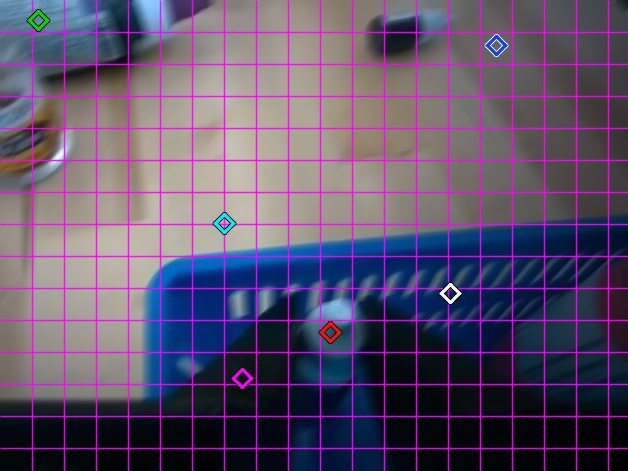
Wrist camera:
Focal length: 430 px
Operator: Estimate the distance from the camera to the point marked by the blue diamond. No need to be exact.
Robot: 25 cm.
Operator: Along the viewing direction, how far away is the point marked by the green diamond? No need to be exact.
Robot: 18 cm.
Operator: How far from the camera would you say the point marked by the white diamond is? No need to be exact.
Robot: 13 cm.
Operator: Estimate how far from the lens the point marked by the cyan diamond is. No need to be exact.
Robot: 17 cm.
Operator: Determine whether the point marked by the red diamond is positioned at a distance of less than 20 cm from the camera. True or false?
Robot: True.
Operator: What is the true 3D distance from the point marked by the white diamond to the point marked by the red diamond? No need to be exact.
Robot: 5 cm.
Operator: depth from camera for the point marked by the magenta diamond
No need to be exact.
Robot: 6 cm.
